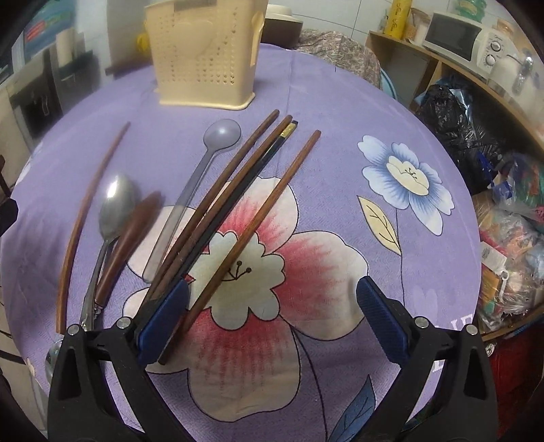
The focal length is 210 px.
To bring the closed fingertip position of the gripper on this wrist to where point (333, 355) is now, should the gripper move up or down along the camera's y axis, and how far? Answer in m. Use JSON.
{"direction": "down", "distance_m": 0.042}

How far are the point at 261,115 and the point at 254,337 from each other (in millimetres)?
229

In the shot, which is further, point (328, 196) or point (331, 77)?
point (331, 77)

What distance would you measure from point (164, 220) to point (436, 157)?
36.6cm

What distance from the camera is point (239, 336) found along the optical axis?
102 millimetres

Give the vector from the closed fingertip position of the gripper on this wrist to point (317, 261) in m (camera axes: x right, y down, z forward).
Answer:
(0.029, -0.009, 0.005)

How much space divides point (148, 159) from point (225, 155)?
77 mm

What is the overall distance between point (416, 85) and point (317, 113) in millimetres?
982

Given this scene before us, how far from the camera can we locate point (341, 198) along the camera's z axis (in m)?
0.168

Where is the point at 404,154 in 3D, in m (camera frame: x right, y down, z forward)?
(0.174, -0.085, 0.228)

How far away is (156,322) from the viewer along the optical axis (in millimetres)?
70

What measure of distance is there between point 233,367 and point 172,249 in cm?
8.1

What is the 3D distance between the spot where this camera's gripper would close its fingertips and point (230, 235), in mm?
39

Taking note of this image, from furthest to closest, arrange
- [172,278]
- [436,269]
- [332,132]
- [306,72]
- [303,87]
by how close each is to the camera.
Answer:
[306,72]
[303,87]
[332,132]
[436,269]
[172,278]

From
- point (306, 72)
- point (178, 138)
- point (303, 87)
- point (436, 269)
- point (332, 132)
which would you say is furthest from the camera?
point (306, 72)

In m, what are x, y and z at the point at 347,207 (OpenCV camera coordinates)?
(0.061, -0.010, 0.163)

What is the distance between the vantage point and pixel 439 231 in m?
0.163

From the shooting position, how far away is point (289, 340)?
0.340ft

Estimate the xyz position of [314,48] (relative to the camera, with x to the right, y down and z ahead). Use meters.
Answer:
(0.158, -0.640, 0.581)

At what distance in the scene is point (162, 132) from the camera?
0.641 ft

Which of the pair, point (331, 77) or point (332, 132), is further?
point (331, 77)

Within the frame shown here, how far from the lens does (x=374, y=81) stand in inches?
25.89

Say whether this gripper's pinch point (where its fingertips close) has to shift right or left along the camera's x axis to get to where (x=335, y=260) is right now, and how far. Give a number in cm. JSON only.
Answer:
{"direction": "right", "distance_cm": 4.1}

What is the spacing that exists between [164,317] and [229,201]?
9.3cm

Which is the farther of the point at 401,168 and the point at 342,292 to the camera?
the point at 401,168

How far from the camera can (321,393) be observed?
0.085 meters

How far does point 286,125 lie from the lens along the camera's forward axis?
215 mm
